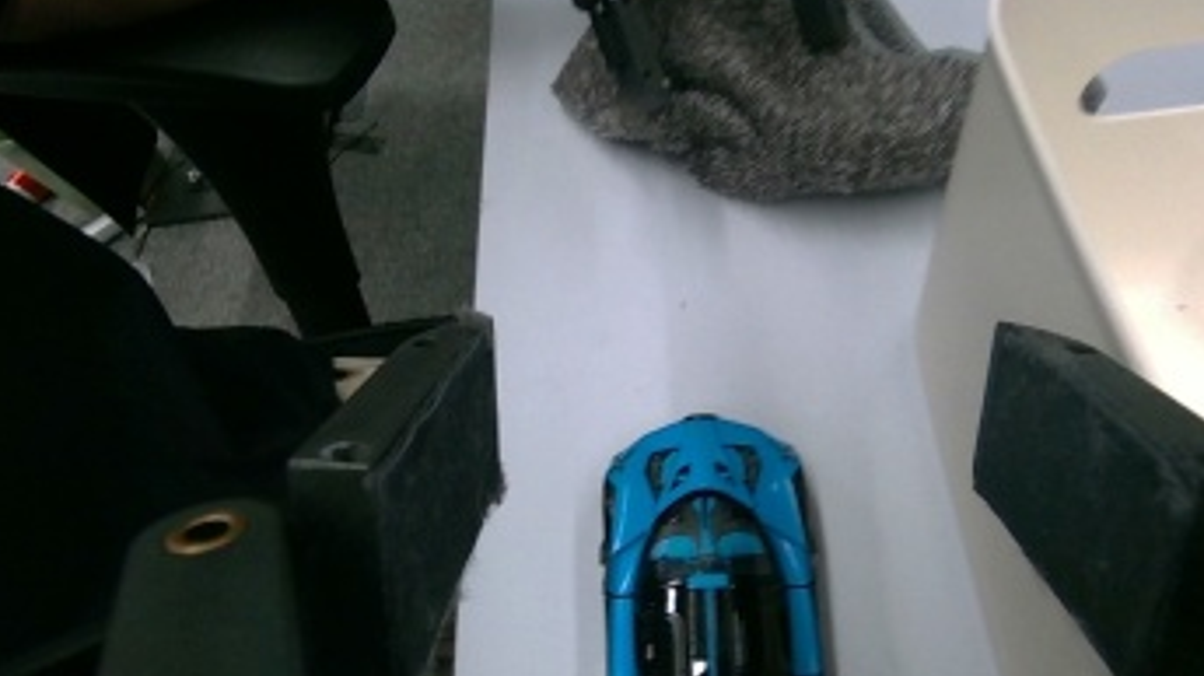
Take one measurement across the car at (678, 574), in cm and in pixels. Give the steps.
Real size ≈ 6.4 cm
Edge pixels: (603, 576), (813, 571)
Apparent size = √((813 - 603)² + (576 - 571)²) = 210 px
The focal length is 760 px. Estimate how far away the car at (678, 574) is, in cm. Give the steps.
Distance from the camera = focal length · real size / apparent size = 760 · 6.4 / 210 = 23.2 cm
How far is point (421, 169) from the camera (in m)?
1.31
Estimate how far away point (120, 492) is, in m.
0.30
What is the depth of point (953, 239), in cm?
22.0
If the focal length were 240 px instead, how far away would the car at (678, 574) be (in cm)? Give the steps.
Distance from the camera = focal length · real size / apparent size = 240 · 6.4 / 210 = 7.3 cm
